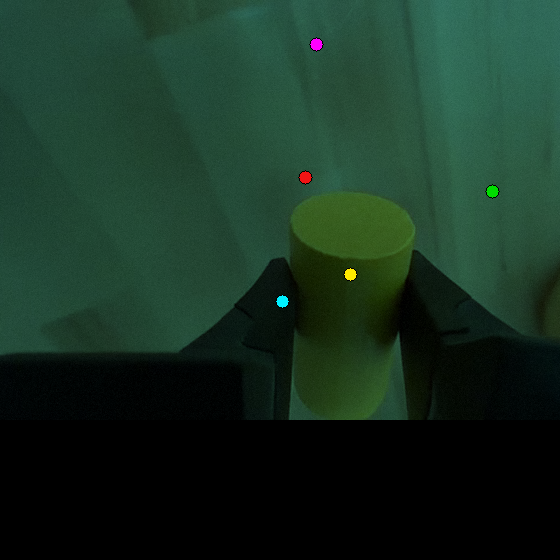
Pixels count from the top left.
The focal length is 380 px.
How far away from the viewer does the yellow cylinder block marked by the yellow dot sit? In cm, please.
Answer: 7.8 cm
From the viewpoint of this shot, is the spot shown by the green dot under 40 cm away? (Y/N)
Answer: Y
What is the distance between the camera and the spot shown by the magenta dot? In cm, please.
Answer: 11.8 cm
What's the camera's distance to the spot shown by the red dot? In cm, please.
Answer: 14.1 cm
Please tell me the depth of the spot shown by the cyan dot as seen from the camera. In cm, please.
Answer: 7.8 cm
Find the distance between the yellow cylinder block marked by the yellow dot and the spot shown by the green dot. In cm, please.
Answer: 11.2 cm
